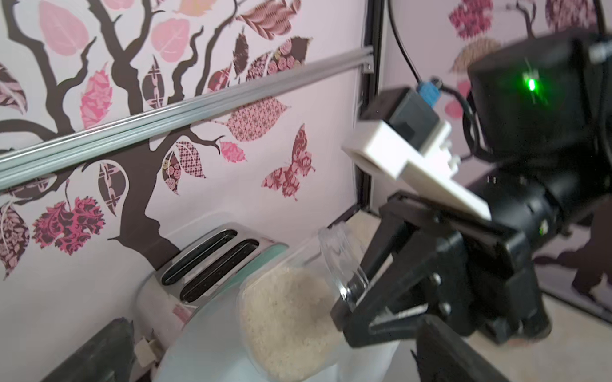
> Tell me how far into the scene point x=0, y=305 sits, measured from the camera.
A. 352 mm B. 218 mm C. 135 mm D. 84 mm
A. 352 mm
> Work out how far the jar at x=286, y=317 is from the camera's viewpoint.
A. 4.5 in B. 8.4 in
B. 8.4 in
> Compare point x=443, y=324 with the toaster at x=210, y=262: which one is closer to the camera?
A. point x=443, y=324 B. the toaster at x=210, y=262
A. point x=443, y=324
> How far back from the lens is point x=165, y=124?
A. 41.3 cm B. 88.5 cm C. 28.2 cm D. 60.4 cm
A. 41.3 cm
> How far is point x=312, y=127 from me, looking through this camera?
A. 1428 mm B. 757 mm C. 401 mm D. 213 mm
B. 757 mm
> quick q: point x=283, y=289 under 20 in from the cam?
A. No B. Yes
B. Yes
